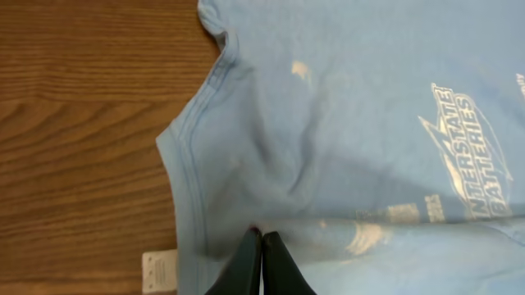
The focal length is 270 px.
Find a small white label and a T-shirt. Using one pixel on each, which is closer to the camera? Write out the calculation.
Small white label: pixel (159, 261), depth ≈ 18.3 cm
T-shirt: pixel (350, 121), depth ≈ 21.6 cm
Comparison: 18.3 < 21.6
Answer: small white label
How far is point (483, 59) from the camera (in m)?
0.24
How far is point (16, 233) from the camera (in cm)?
17.8
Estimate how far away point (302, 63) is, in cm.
22.2
